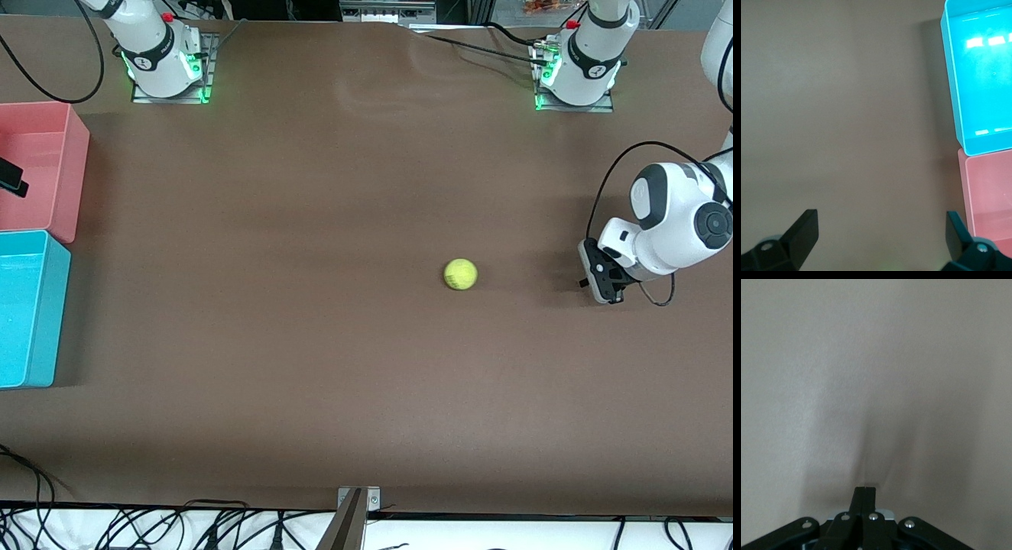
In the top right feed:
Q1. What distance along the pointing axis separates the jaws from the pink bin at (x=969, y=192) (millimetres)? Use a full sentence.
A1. For the fingertips to be even with the pink bin at (x=969, y=192), the arm must advance 332 mm.

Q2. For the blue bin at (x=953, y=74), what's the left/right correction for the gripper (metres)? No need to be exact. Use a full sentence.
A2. Seen from the wrist camera, the blue bin at (x=953, y=74) is offset from the fingertips by 0.13 m right.

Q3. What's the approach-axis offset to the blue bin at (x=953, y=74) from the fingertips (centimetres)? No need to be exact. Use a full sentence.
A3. Measured along the approach axis, the fingertips are short of the blue bin at (x=953, y=74) by 31 cm.

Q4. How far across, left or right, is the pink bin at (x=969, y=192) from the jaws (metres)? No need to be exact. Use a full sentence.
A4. The side offset from the fingertips to the pink bin at (x=969, y=192) works out to 0.18 m right.

